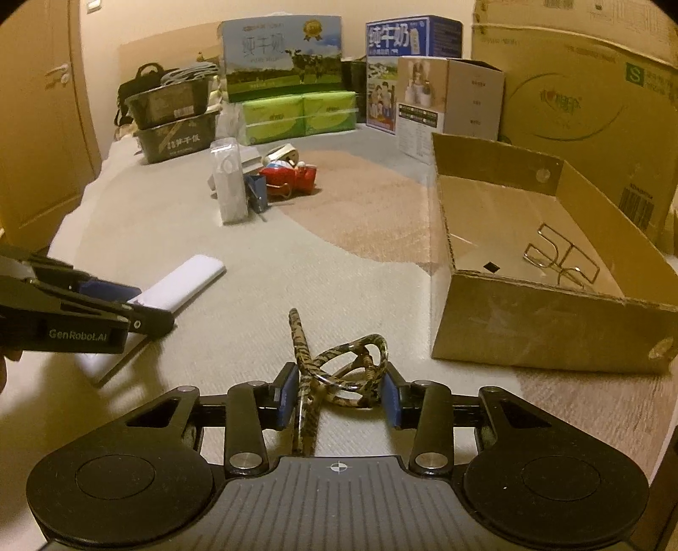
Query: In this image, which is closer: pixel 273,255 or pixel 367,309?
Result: Looks like pixel 367,309.
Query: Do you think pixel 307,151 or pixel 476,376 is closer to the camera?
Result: I'd say pixel 476,376.
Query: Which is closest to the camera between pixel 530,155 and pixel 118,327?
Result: Pixel 118,327 is closest.
